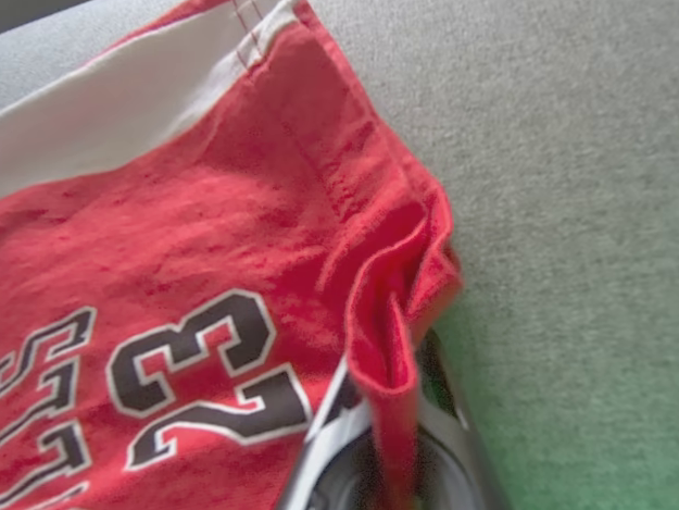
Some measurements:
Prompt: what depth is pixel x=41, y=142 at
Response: 17.2 cm.

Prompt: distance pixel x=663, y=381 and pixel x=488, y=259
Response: 4.2 cm.

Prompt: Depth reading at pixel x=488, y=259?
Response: 11.8 cm.

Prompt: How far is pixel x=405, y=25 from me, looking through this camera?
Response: 16.8 cm.

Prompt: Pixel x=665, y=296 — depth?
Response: 10.1 cm.

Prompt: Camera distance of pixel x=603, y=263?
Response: 10.9 cm.

